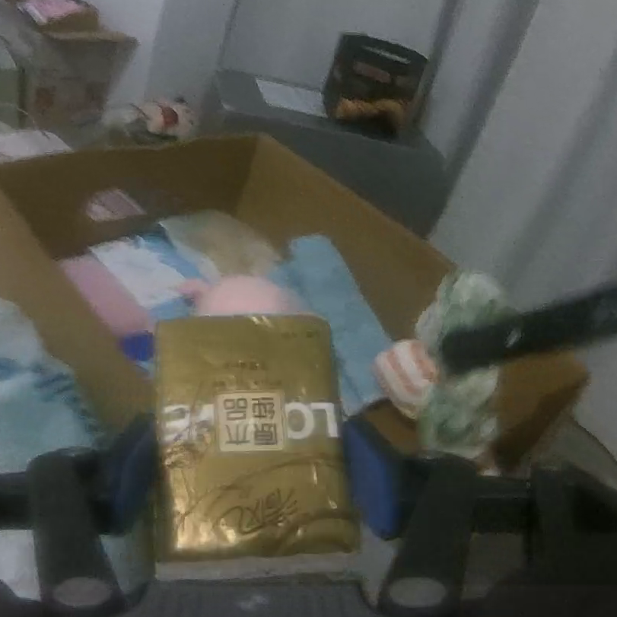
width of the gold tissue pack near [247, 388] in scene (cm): 4.3
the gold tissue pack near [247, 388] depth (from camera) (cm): 13.8
